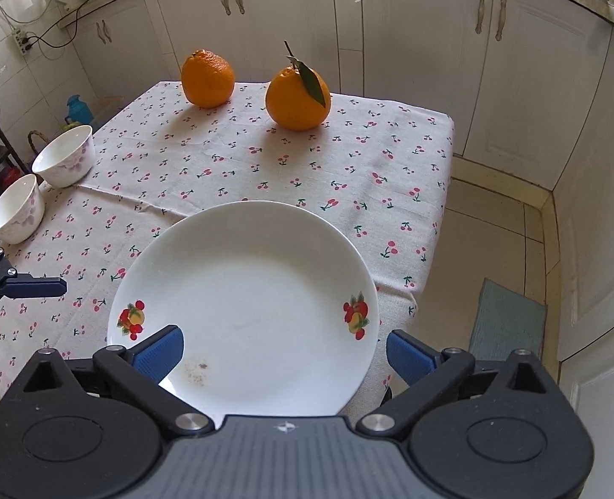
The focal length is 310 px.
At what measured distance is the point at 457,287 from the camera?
831mm

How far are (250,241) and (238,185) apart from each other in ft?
0.325

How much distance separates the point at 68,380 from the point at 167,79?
1586mm

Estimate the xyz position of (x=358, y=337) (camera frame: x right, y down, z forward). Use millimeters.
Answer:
(32, 53, 186)

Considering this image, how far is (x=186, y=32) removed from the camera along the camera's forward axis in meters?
1.004

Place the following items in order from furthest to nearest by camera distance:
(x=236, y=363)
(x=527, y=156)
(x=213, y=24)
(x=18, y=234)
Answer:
(x=213, y=24) → (x=527, y=156) → (x=18, y=234) → (x=236, y=363)

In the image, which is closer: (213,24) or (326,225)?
(326,225)

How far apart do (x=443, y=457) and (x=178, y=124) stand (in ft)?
1.607

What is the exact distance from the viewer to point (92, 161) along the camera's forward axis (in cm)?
37.3

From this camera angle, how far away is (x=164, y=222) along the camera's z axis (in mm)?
301

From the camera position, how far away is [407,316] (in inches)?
9.07

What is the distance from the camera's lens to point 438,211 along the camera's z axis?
0.294 m

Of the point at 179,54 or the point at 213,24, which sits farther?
the point at 179,54

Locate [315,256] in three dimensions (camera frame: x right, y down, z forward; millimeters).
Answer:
(6, 5, 231)

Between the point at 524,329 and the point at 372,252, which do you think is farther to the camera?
the point at 524,329

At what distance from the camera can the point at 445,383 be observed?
2.94 inches

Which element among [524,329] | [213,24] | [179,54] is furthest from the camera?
[179,54]

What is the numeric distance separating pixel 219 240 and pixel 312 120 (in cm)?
19.5

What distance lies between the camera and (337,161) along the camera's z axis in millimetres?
339

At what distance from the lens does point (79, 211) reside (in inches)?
13.06

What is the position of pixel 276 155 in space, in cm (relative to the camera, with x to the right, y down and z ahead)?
(-3.4, -10.8, 35.1)

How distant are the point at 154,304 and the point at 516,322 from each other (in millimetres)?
897

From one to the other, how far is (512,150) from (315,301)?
1019mm
